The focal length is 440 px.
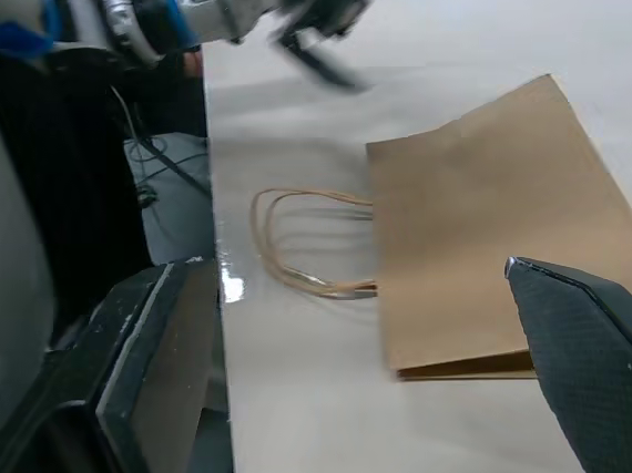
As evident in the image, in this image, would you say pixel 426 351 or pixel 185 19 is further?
pixel 185 19

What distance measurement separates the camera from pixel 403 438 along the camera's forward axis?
21.9 cm

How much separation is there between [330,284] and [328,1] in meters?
0.206

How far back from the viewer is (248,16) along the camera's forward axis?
1.107 feet

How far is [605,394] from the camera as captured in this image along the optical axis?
0.228ft

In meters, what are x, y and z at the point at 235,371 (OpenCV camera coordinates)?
(-0.046, 0.078, 0.254)

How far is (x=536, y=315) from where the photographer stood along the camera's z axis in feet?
0.302

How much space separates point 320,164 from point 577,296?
31.7 centimetres

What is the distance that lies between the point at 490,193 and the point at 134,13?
0.298m

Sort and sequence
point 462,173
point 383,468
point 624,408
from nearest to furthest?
point 624,408 < point 383,468 < point 462,173

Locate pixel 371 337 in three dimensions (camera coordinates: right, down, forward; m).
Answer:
(0.033, 0.060, 0.260)

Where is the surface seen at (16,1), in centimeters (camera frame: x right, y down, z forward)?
(-18.8, -14.8, 26.8)

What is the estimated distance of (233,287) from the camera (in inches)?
11.67

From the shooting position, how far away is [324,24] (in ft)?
1.089

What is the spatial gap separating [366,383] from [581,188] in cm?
16.8

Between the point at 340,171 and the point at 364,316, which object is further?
the point at 340,171

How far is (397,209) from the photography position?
0.313m

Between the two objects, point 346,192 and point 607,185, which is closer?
point 607,185

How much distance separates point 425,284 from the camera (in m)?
0.266

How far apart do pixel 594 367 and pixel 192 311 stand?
69mm

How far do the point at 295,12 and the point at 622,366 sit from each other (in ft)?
1.073

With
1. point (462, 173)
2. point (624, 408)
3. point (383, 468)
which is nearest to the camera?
point (624, 408)

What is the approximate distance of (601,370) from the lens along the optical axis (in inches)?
2.76
